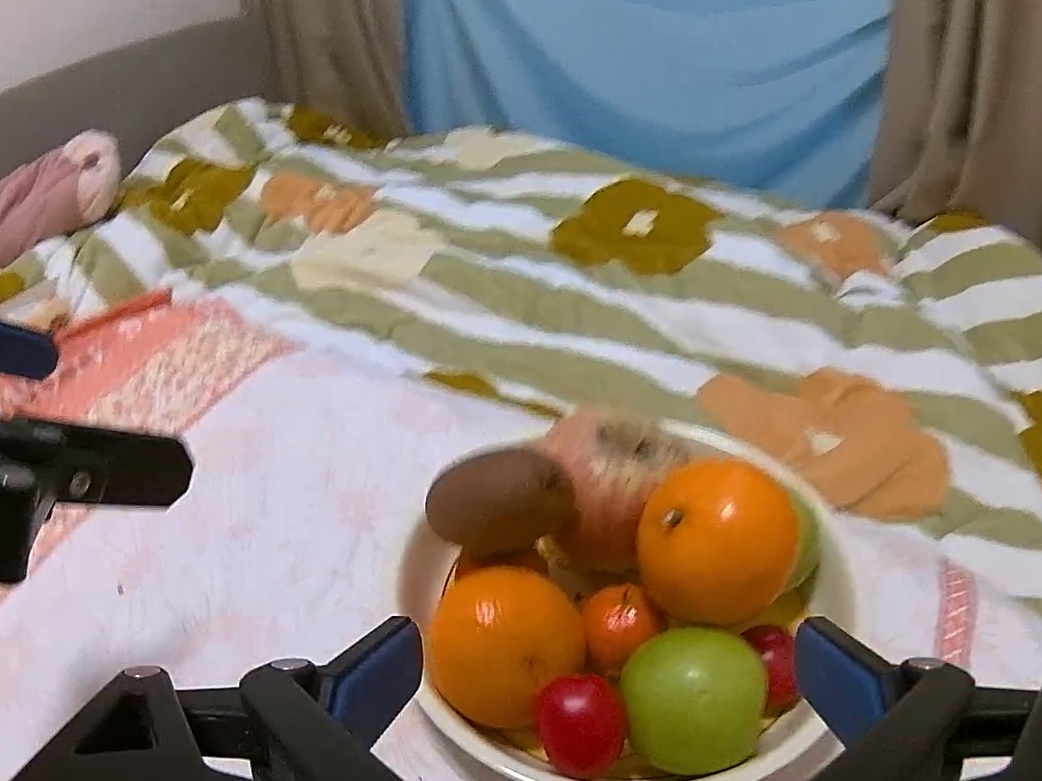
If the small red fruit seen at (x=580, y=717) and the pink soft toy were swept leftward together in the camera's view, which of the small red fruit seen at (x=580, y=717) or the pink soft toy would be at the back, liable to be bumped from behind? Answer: The small red fruit
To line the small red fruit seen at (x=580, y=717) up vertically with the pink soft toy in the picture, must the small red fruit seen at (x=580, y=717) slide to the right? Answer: No
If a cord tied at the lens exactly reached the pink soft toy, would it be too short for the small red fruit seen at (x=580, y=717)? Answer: No
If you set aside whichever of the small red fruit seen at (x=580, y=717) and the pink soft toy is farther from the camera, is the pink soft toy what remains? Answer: No
